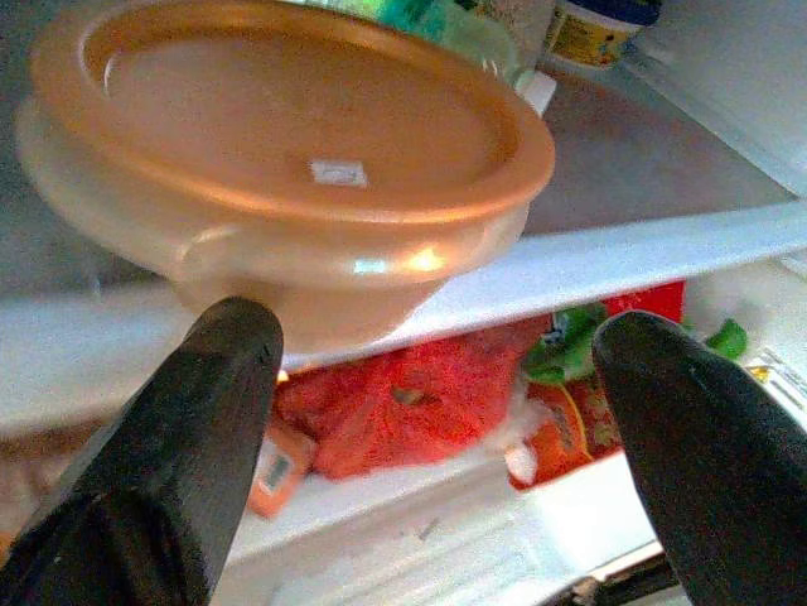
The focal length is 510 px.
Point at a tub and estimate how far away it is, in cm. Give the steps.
Location: (291, 164)
Edge pixels: (31, 54), (493, 257)
Size in the image = √((493 - 31)² + (257 - 54)²) = 505 px
Real size ≈ 10.6 cm
Depth = focal length · real size / size in the image = 510 · 10.6 / 505 = 10.7 cm
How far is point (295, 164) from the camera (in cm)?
11.4
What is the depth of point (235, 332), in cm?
8.4
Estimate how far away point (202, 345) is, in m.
0.078
